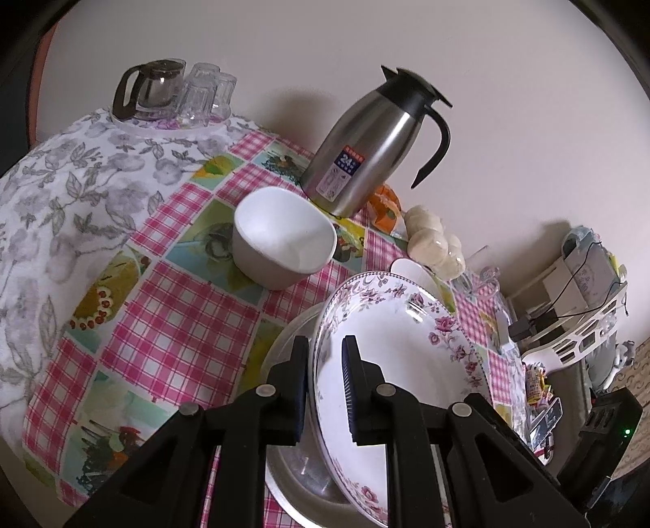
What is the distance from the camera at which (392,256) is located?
1.440 feet

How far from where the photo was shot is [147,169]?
26.1 cm

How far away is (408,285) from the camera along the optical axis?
0.185 m

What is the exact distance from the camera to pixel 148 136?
0.955 ft

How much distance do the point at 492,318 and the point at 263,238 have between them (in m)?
0.630

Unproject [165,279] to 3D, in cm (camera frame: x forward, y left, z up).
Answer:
(21.2, 15.7, 0.0)

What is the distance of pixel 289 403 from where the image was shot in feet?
0.241

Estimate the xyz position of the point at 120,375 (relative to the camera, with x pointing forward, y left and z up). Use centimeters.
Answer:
(14.4, 17.0, -8.0)

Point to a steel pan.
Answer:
(284, 358)

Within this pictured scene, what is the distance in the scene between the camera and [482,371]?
0.582 ft

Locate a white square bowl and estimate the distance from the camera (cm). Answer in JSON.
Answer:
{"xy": [282, 235], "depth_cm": 30.9}

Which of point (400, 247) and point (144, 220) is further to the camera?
point (400, 247)

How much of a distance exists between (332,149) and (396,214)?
181 millimetres

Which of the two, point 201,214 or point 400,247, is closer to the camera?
point 201,214

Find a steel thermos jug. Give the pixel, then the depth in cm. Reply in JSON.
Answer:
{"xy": [365, 142], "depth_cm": 32.2}

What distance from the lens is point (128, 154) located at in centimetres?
25.4

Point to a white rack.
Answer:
(544, 356)

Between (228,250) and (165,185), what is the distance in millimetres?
137

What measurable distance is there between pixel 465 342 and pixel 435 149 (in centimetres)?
48.1

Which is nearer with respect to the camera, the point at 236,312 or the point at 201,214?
the point at 236,312

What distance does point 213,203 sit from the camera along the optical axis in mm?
292
